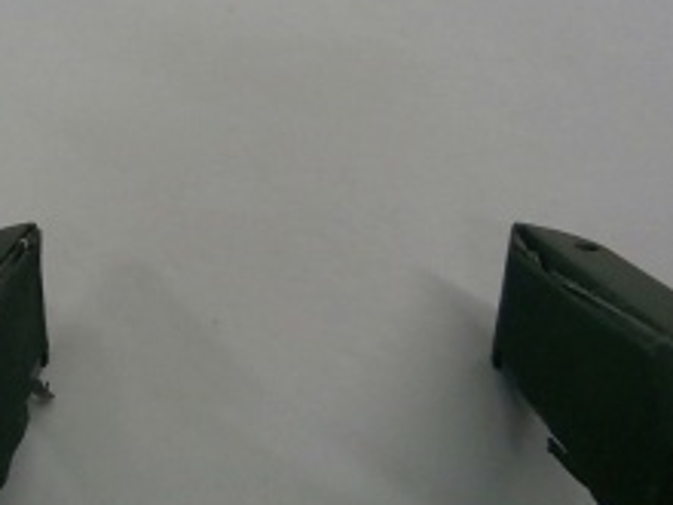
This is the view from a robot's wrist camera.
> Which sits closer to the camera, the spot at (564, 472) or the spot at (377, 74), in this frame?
The spot at (564, 472).
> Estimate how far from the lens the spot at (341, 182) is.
About 4.9 in.
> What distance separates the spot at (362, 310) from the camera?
About 4.5 in.
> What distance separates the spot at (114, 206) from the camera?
About 4.5 in.
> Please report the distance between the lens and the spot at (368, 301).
About 4.5 in.
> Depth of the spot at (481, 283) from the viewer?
About 4.7 in.
